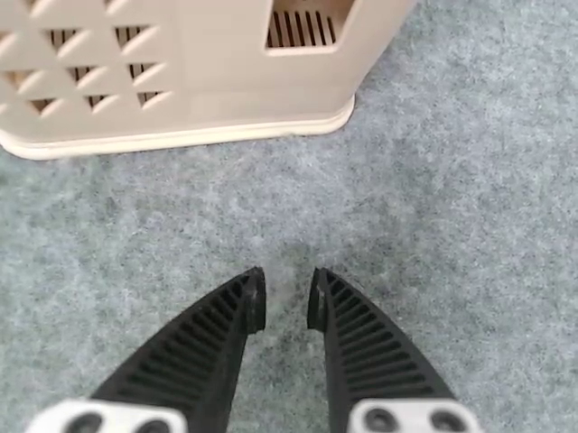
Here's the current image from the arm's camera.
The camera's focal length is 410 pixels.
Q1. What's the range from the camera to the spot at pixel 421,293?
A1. approximately 16.4 cm

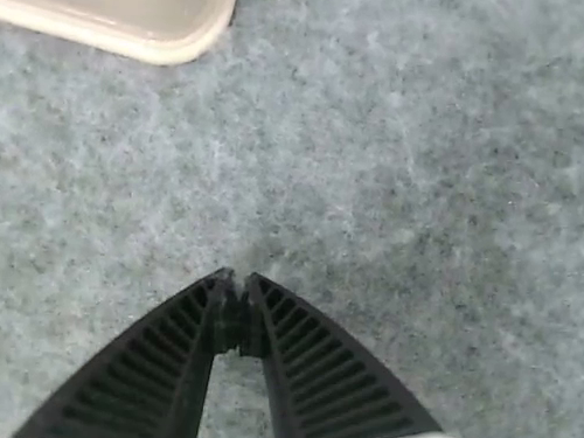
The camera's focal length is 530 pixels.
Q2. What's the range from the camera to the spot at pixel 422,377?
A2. approximately 13.9 cm

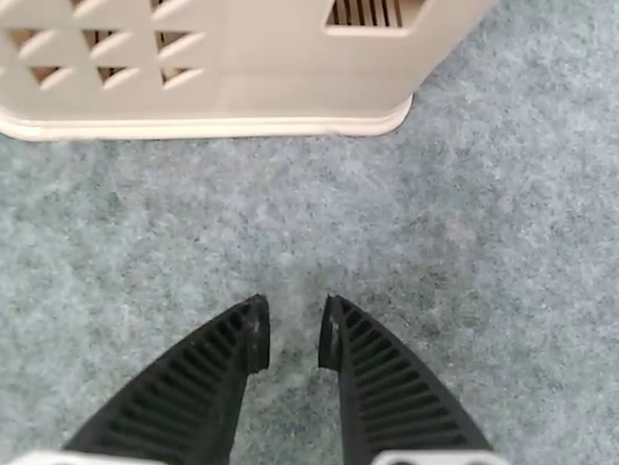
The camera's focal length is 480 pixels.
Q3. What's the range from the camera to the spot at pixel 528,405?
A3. approximately 16.0 cm

